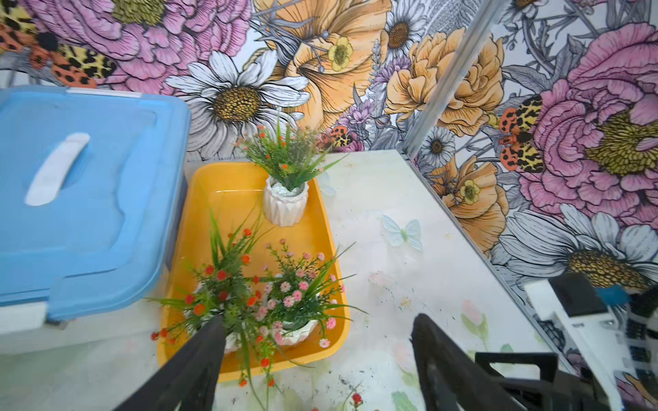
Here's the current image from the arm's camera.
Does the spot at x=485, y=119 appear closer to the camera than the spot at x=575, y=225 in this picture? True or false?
False.
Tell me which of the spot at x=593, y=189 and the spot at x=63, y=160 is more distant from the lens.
The spot at x=593, y=189.
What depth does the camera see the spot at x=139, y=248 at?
~22.8 centimetres.
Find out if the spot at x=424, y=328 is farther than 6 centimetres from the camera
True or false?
True.
